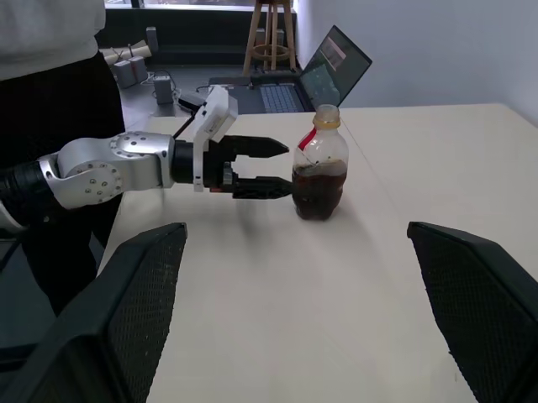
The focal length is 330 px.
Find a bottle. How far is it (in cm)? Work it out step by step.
Location: (322, 153)
Opposite edges: (294, 160), (347, 165)
Apparent size = √((347 - 294)² + (165 - 160)²) = 53 px
Real size ≈ 6.3 cm
Distance from the camera = focal length · real size / apparent size = 330 · 6.3 / 53 = 39.2 cm
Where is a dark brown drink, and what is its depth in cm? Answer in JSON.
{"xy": [318, 184], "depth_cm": 40.3}
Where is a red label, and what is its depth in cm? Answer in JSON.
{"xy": [311, 134], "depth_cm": 38.9}
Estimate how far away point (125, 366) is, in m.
0.062
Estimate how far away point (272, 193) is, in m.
0.393
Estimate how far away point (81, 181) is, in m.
0.328
